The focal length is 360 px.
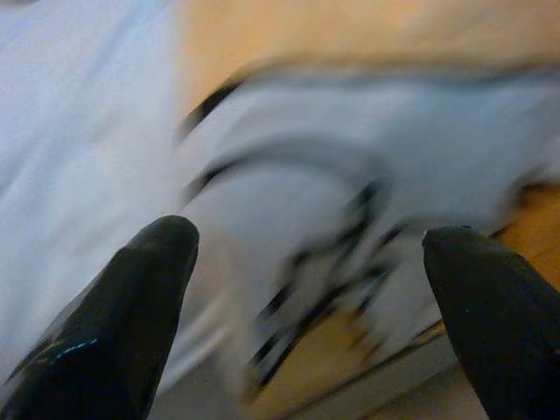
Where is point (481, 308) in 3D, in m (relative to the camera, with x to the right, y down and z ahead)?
(0.040, 0.020, 0.072)

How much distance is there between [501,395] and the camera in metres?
0.066

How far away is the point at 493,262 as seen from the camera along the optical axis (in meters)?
0.076

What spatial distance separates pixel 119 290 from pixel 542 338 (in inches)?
2.87

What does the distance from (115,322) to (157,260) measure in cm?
1.7

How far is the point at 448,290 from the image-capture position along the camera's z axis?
0.085m

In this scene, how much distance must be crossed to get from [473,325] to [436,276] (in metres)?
0.020

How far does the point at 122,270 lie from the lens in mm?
69

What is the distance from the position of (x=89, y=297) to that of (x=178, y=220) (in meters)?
0.037

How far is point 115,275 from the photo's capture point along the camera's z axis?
6.8cm

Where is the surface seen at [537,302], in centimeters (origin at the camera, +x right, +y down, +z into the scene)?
(4.6, 1.7, 6.4)

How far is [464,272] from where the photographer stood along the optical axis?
3.14 inches

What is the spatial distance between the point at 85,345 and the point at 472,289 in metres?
0.075

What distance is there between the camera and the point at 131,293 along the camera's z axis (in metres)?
0.064

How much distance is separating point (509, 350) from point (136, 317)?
0.069 m

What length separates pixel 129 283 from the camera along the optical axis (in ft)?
0.215

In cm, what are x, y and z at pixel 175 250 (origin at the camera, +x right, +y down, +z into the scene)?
(-2.5, 1.0, 8.3)

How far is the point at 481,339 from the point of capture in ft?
0.235
